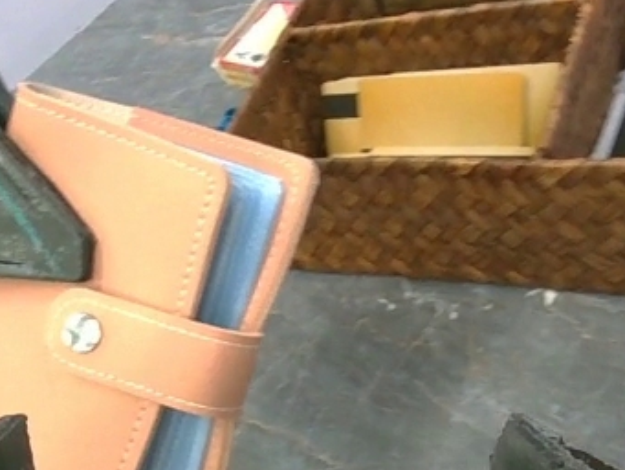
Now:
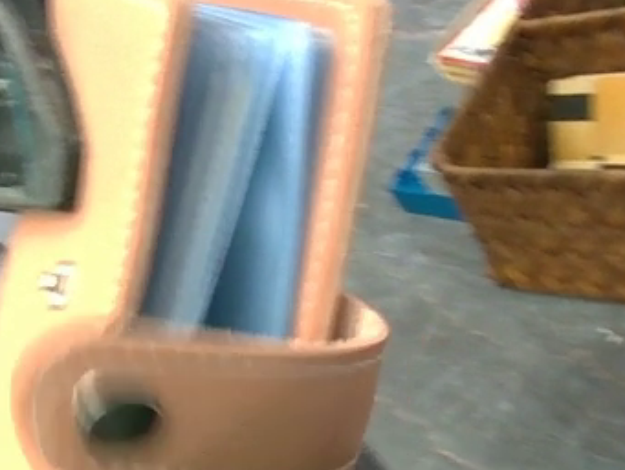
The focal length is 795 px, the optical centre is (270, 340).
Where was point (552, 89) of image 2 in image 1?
[325, 89]
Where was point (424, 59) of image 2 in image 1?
[208, 64]
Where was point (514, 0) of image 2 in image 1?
[283, 11]
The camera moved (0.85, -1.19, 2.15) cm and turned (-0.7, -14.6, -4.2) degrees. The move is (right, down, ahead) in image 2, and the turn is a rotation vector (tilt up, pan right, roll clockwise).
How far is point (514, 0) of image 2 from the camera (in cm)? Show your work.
Match in image 1: (283, 11)
Lens distortion: small
With the camera's turn undone = (283, 11) rotated by (0.7, 14.6, 4.2) degrees = (518, -5)
Shift in y = -5 - 0 = -5 px, too small to triangulate
Estimated depth ≈ 48.5 cm
